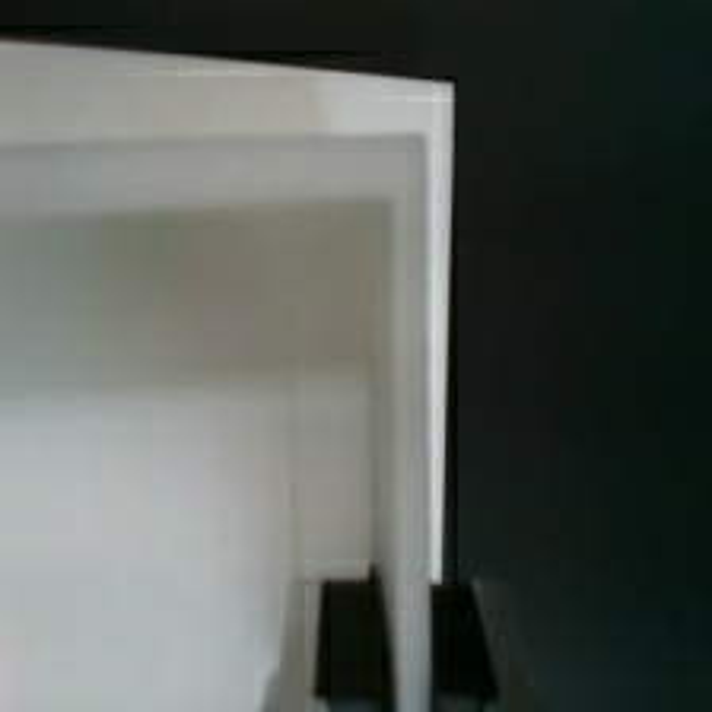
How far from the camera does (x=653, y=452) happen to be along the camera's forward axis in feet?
0.647

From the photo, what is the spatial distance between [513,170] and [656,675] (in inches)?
5.09

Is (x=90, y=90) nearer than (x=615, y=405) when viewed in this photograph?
Yes

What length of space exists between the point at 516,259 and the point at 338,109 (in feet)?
0.262

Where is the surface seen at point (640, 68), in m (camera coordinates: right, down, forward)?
(0.104, -0.059, 0.187)

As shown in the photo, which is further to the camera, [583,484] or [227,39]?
[583,484]

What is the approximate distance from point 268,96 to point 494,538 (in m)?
0.122

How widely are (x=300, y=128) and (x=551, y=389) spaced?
112mm

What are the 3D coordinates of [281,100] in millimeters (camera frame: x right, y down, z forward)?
(-22, -40, 141)

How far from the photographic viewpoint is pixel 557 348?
19.0cm

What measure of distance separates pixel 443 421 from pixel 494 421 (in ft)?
0.179

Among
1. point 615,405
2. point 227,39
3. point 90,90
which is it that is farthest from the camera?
point 615,405

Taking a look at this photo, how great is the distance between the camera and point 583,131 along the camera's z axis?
0.186 m

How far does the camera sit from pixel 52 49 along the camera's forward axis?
0.453 ft

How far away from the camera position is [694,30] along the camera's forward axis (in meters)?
0.189

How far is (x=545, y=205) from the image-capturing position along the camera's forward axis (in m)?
0.186

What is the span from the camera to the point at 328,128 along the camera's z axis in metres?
0.139

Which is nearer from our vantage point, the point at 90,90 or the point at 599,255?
the point at 90,90

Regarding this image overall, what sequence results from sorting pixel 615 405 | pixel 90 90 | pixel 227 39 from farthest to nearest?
1. pixel 615 405
2. pixel 227 39
3. pixel 90 90

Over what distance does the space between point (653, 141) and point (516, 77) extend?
5.5 cm

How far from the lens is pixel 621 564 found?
19.8cm

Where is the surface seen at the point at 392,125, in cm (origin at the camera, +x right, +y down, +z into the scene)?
(0.9, -3.6, 14.2)

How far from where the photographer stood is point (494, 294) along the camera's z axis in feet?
0.608
